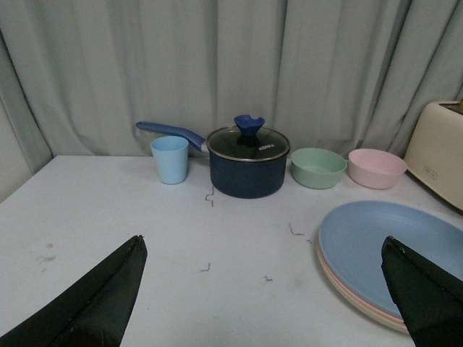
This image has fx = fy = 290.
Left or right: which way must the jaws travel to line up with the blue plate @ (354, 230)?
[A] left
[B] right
[B]
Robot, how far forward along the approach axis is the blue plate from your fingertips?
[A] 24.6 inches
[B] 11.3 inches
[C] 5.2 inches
[B]
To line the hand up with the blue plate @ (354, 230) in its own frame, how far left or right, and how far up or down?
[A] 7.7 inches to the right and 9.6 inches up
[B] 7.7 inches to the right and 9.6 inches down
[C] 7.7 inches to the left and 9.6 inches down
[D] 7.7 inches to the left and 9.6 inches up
[B]
